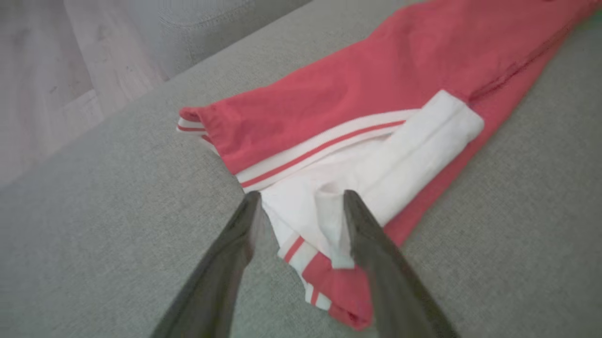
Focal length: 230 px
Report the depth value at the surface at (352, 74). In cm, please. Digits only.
16.1
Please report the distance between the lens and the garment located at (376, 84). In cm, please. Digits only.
15.7
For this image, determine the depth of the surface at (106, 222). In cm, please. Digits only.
16.8
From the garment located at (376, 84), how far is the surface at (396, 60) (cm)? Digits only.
2.6
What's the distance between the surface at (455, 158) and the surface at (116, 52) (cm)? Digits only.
123.2
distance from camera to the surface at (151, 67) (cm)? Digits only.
82.7
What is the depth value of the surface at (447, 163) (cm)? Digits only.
12.9
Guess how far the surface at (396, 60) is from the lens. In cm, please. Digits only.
16.3
